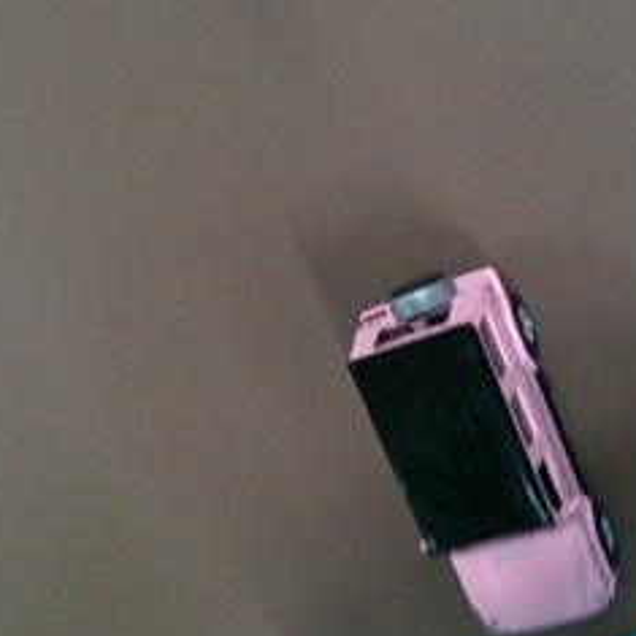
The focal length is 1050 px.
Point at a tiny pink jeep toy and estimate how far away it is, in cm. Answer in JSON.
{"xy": [445, 355], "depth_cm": 31.7}
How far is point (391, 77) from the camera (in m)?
0.34
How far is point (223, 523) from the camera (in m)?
0.40
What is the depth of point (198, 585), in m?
0.41
